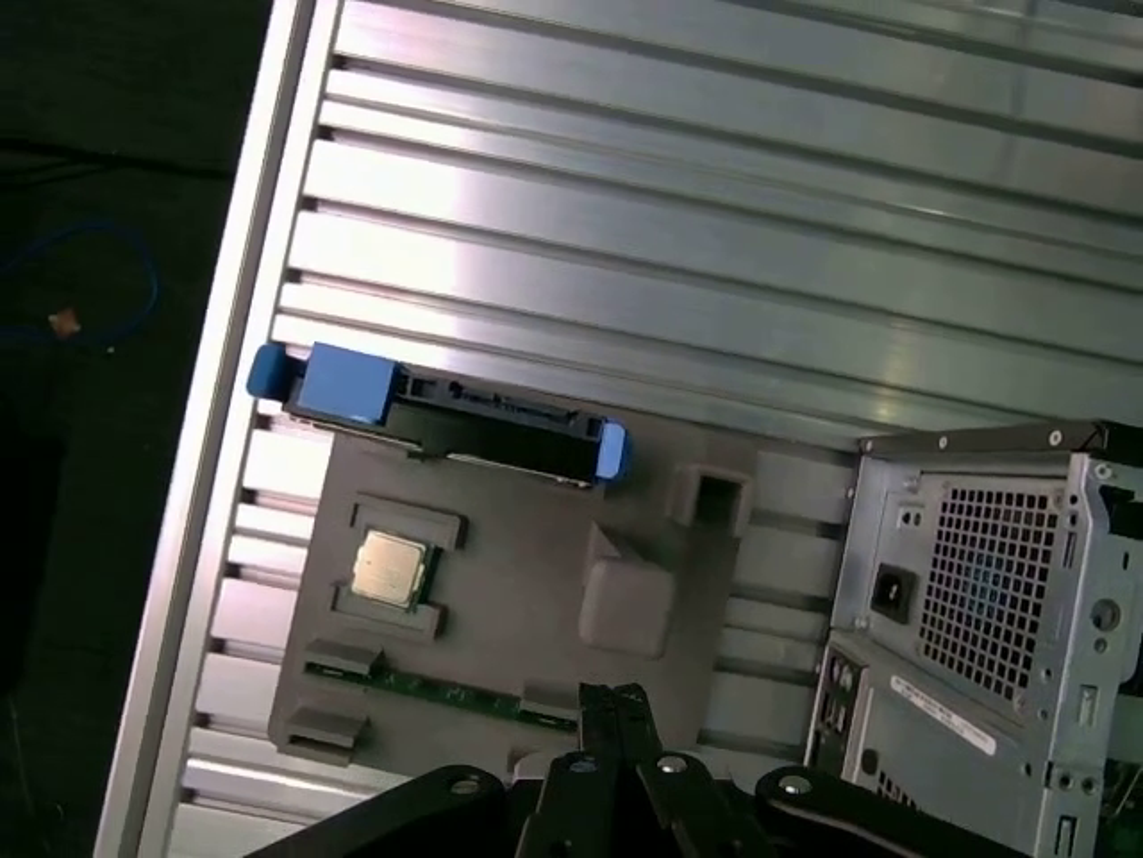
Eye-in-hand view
Can I get the width of the processor chip seen at (390, 562), in mm? Return JSON. -> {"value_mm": 33}
Estimate how far from the lens the processor chip seen at (390, 562) is. Use mm. Return JSON. -> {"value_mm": 350}
